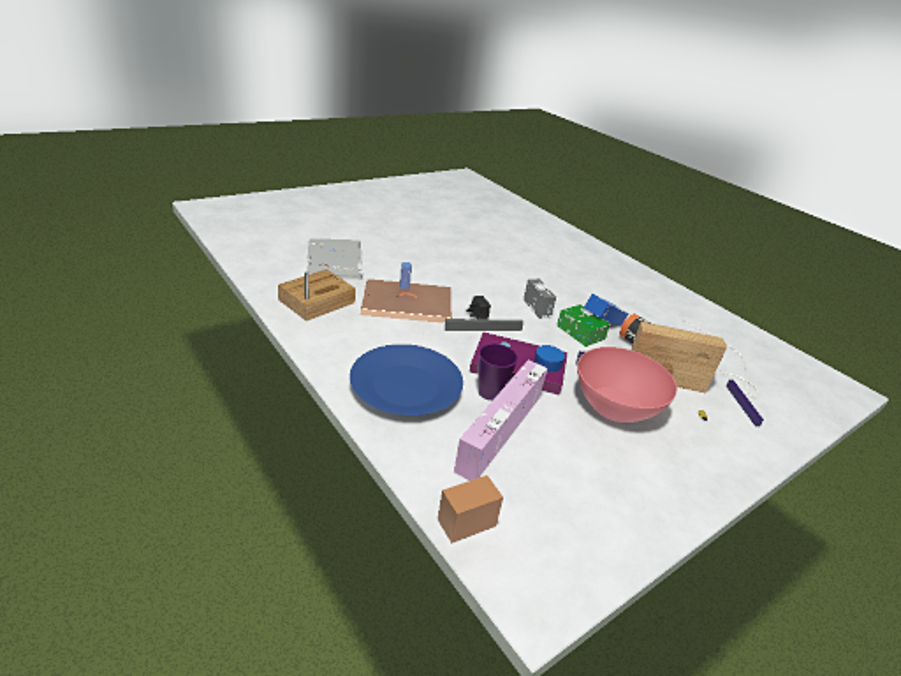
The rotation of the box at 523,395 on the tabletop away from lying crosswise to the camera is 60°.
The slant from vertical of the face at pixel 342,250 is 90°.
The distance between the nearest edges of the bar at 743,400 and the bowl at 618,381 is 17.3 cm.
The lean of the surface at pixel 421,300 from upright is 88°.
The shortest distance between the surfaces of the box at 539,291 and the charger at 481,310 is 11.7 cm.
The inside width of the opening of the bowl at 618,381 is 17.1 cm.
